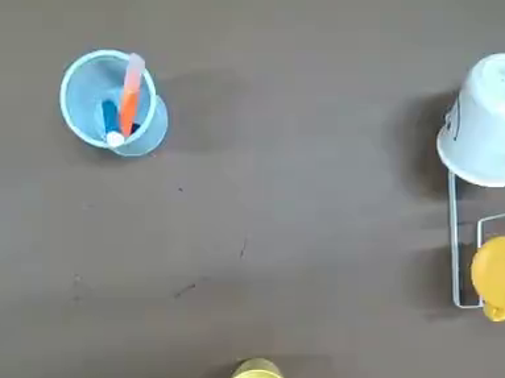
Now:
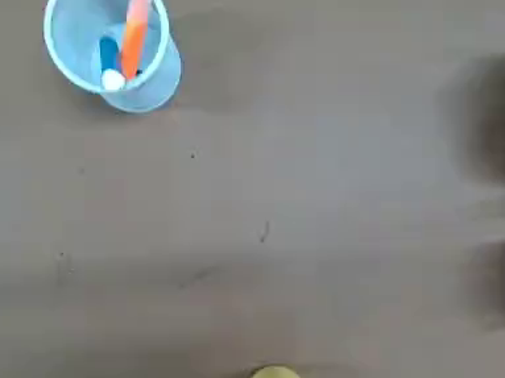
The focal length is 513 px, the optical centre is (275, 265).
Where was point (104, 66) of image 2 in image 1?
[108, 127]
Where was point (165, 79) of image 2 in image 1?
[156, 129]
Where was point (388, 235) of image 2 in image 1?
[343, 246]
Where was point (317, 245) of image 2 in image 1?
[285, 257]
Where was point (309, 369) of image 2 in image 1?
[284, 360]
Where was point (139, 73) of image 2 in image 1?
[134, 128]
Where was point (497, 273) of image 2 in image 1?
[435, 273]
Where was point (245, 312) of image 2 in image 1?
[229, 315]
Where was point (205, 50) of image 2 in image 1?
[186, 104]
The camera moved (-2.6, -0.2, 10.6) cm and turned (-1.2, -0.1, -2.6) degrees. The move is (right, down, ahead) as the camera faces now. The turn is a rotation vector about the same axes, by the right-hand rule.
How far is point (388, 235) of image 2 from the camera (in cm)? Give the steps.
Match in image 1: (343, 246)
Lens distortion: small
Corrected for the turn = (343, 246) rotated by (1.2, 0.1, 2.6) degrees = (345, 238)
Shift in x = 345 - 388 = -43 px
Pixels from centre = 345 - 275 = 70 px
Depth = (focal length · move right - pixels from centre · move ahead) / shift = (513 · (-2.6) - 70 · 10.6) / (-43) = (-1333.8 - 742) / (-43) = -2075.8 / (-43) = 48.3 cm
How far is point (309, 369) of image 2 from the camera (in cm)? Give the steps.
Match in image 1: (284, 360)
Lens distortion: small
Corrected for the turn = (284, 360) rotated by (1.2, 0.1, 2.6) degrees = (281, 349)
Shift in x = 281 - 309 = -28 px
Pixels from centre = 281 - 275 = 6 px
Depth = (focal length · move right - pixels from centre · move ahead) / shift = (513 · (-2.6) - 6 · 10.6) / (-28) = (-1333.8 - 63.6) / (-28) = -1397.4 / (-28) = 49.9 cm
